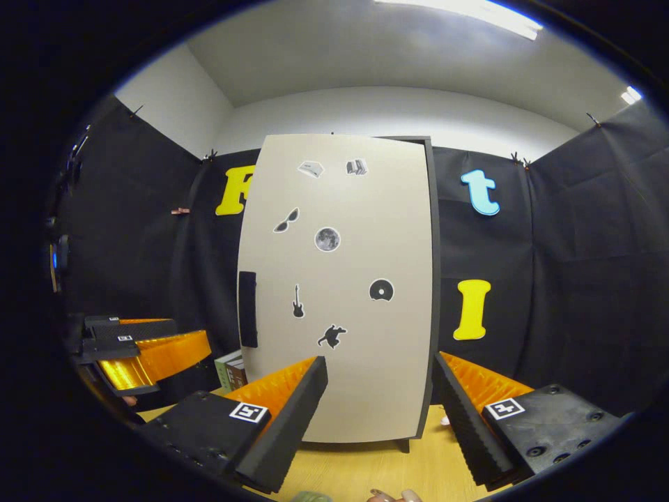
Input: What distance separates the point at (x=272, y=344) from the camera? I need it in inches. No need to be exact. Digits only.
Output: 15
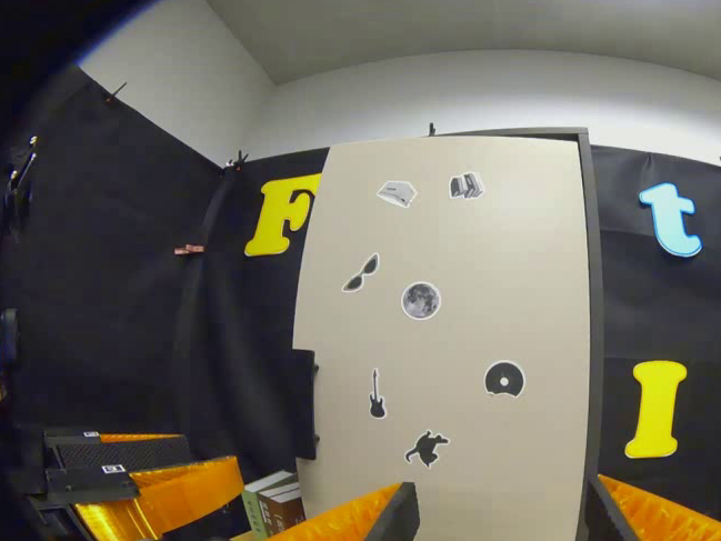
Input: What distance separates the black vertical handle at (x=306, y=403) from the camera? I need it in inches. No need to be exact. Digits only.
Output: 16
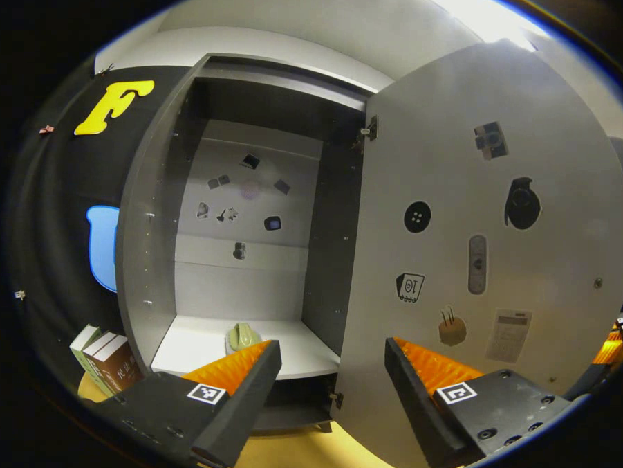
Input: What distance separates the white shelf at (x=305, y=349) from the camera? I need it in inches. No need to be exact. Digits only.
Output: 16
